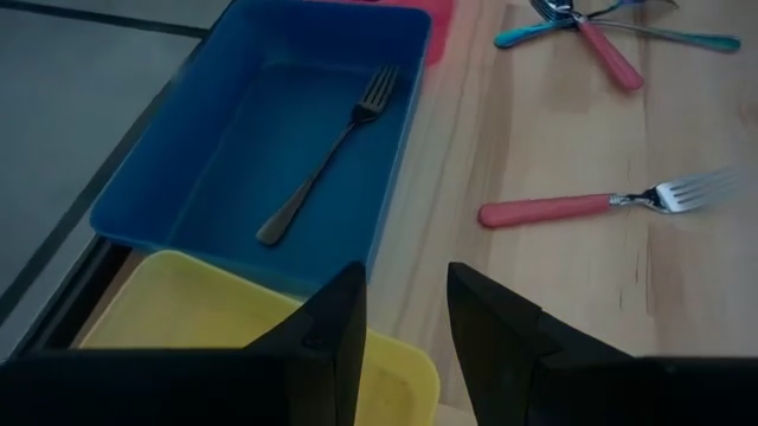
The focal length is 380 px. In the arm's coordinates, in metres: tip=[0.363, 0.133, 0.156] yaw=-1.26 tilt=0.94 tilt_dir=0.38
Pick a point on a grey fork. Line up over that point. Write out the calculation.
Grey fork: pixel (370, 107)
Spot straight below the gripper: (420, 364)
Error right in the picture ≈ -0.034 m
Error up in the picture ≈ 0.229 m
Picture right, in the arm's axes = (cos(yaw), sin(yaw)) = (cos(-1.26), sin(-1.26)) = (0.306, -0.952)
Picture up, in the arm's axes = (-sin(yaw), cos(yaw)) = (0.952, 0.306)
Move = error right × picture right + error up × picture up = -0.034 × (0.306, -0.952) + 0.229 × (0.952, 0.306) = (0.208, 0.102) m
New position = tip + move = (0.363, 0.133) + (0.208, 0.102) = (0.571, 0.235) m
Distance to move = √(0.208² + 0.102²) = 0.232 m
Already lined up (within 0.02 m)? 0.232 ≥ 0.02, so no
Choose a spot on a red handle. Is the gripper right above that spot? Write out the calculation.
Red handle: pixel (622, 71)
Spot straight below the gripper: (420, 364)
Error right in the picture ≈ 0.200 m
Error up in the picture ≈ 0.264 m
Picture right, in the arm's axes = (cos(yaw), sin(yaw)) = (cos(-1.26), sin(-1.26)) = (0.306, -0.952)
Picture up, in the arm's axes = (-sin(yaw), cos(yaw)) = (0.952, 0.306)
Move = error right × picture right + error up × picture up = 0.200 × (0.306, -0.952) + 0.264 × (0.952, 0.306) = (0.313, -0.110) m
New position = tip + move = (0.363, 0.133) + (0.313, -0.110) = (0.676, 0.023) m
Distance to move = √(0.313² + (-0.110)²) = 0.332 m
Lined up (within 0.02 m)? 0.332 ≥ 0.02, so no
